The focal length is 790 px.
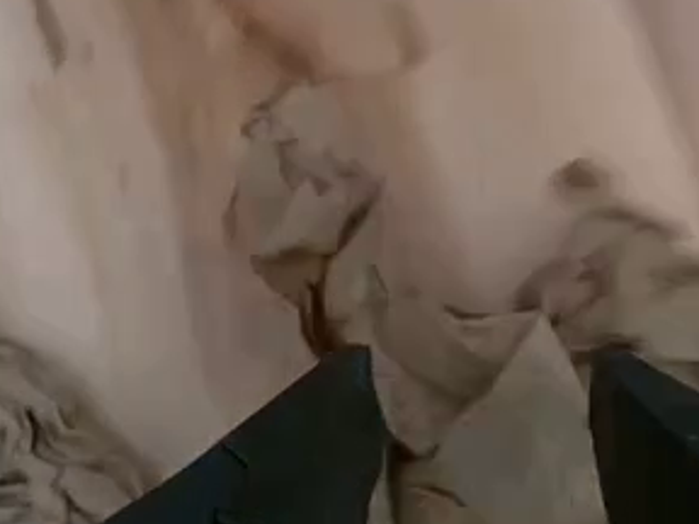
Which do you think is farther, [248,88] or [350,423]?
[248,88]

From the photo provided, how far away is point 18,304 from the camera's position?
14.0cm

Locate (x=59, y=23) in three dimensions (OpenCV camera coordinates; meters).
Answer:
(-0.054, -0.044, 0.151)

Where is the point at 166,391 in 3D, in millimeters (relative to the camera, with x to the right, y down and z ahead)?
(-31, 22, 137)

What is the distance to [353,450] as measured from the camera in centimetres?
8.5

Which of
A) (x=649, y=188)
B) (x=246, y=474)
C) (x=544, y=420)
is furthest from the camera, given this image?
(x=649, y=188)

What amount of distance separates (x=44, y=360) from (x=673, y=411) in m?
0.10

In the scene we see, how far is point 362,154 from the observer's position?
0.14m

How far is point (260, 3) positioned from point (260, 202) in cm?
4.0

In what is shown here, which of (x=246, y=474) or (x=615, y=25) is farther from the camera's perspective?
(x=615, y=25)

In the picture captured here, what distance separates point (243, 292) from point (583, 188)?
6.4cm

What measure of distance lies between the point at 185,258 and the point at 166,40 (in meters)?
0.04

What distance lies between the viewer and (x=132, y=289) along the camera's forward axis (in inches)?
5.51

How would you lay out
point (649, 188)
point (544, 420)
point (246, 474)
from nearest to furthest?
point (246, 474) < point (544, 420) < point (649, 188)

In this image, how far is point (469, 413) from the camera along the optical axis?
0.12m

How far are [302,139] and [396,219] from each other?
23 mm

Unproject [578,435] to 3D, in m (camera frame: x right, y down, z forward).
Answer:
(0.035, 0.027, 0.118)

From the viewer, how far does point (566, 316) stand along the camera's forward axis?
0.13 meters

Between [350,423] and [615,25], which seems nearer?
[350,423]

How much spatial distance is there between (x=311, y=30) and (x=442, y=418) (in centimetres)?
7.7

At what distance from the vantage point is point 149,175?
145 mm

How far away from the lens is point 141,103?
0.485 feet

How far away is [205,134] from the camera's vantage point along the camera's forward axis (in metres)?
0.15
